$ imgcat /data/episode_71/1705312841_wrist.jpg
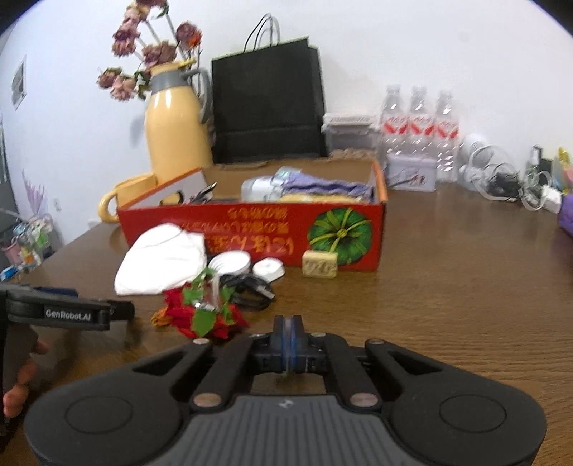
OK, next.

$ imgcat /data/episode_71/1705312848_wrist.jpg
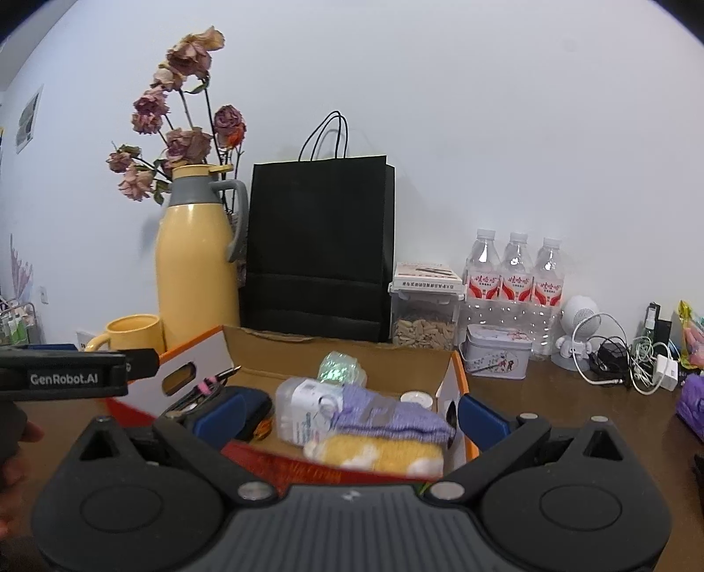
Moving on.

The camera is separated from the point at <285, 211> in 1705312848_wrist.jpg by 53.7 cm.
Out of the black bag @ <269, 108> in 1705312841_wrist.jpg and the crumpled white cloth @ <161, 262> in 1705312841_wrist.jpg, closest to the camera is the crumpled white cloth.
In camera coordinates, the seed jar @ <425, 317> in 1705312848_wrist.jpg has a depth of 49.6 cm.
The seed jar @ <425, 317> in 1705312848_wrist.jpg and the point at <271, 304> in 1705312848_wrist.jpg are 27.1 cm apart.
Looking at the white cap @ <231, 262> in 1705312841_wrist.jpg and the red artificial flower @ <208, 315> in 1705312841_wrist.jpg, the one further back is the white cap.
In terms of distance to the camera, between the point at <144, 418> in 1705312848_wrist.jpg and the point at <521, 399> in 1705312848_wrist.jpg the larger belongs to the point at <521, 399> in 1705312848_wrist.jpg.
